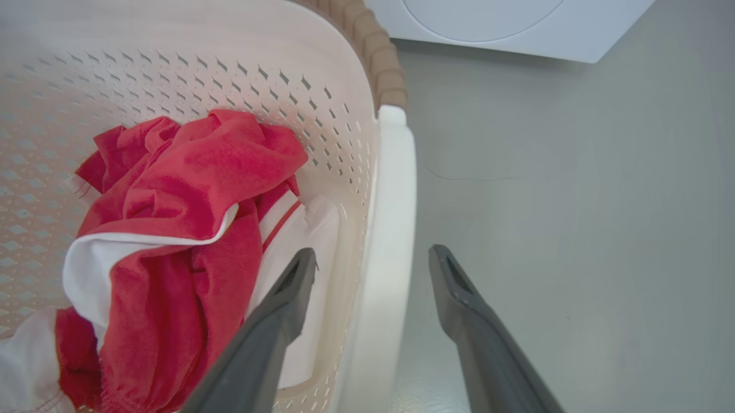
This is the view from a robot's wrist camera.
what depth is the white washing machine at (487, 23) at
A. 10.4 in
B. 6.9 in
B. 6.9 in
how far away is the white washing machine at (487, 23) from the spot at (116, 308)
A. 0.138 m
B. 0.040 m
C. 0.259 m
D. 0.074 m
C. 0.259 m
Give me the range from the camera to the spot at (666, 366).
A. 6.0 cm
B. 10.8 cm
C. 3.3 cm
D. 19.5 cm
D. 19.5 cm
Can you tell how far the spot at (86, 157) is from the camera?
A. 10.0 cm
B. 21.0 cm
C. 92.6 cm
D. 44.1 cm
B. 21.0 cm
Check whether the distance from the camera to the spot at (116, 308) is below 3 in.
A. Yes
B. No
B. No
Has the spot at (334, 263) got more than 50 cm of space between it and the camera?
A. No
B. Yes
A. No
